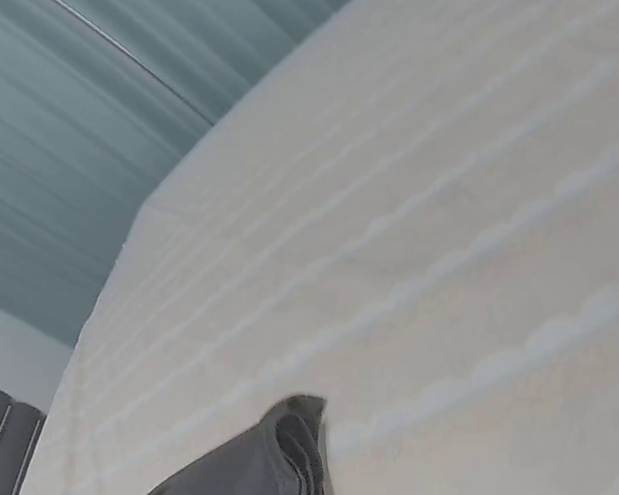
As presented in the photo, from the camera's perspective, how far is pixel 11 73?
1.400m

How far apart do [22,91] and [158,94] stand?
0.556 metres

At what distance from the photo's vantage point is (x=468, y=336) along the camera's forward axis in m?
0.196

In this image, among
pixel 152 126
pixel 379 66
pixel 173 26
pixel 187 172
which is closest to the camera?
pixel 379 66

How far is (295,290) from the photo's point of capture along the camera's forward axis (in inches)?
13.09

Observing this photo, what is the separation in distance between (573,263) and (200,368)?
310 mm

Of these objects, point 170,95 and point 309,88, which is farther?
point 170,95

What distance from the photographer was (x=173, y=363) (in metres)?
0.411

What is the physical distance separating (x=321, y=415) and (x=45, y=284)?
223.3 centimetres

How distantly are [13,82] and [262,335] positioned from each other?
1.728 m

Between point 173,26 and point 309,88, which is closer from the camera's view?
point 309,88

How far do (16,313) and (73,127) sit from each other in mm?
1216

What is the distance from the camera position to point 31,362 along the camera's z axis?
1981 millimetres

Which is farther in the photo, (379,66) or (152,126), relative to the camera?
(152,126)

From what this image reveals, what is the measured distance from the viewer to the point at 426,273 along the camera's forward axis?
0.806 feet

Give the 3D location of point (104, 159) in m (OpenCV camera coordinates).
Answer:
(-0.827, -0.399, 1.641)

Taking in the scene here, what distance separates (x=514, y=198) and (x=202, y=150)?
1085 mm

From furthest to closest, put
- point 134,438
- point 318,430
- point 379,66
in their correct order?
point 379,66 → point 134,438 → point 318,430

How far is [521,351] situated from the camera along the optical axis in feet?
0.562

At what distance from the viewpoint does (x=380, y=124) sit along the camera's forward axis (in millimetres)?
430

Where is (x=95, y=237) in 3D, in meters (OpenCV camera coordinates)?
(-0.997, -0.090, 1.841)

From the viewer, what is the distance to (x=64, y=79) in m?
1.446

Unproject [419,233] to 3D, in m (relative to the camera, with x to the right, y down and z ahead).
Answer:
(0.072, -0.011, 0.275)
